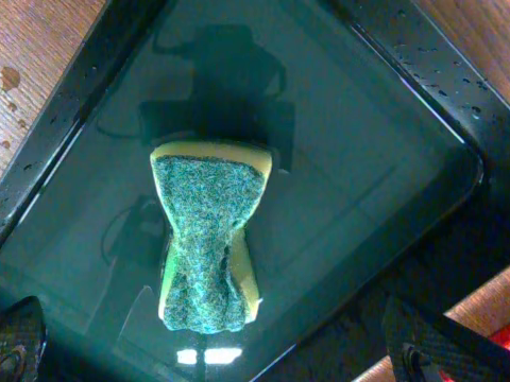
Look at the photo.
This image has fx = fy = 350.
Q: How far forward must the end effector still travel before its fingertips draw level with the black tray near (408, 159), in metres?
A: I'd say 0.092 metres.
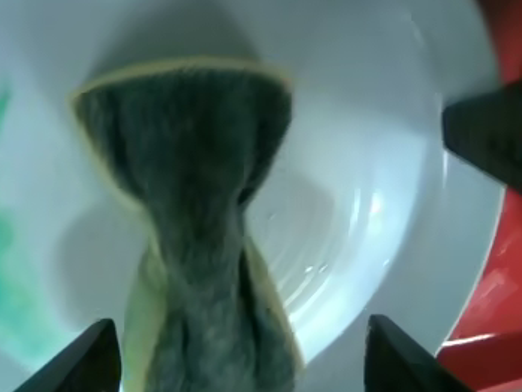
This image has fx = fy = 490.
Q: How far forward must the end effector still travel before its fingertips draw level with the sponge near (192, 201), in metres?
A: I'd say 0.030 metres.
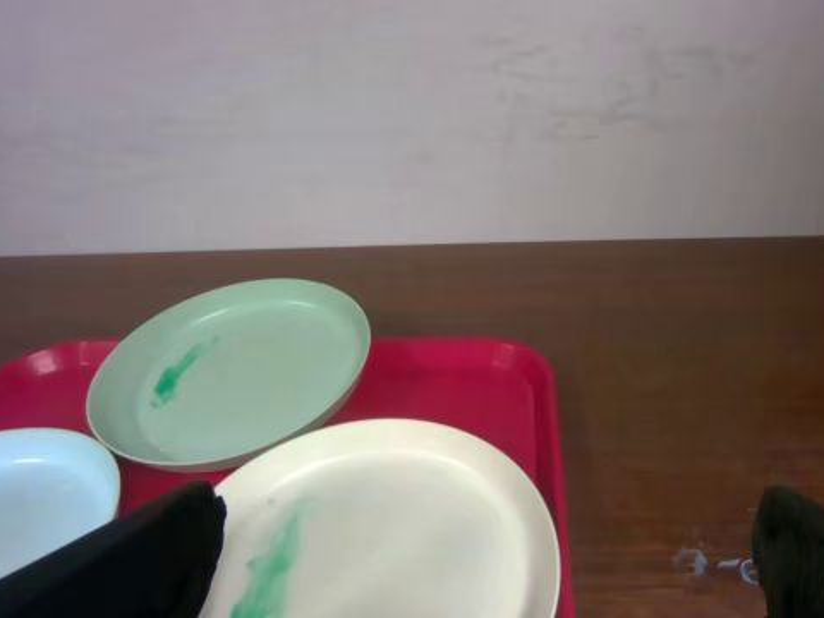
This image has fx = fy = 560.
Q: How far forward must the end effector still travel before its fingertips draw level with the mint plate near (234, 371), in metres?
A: I'd say 0.276 metres.
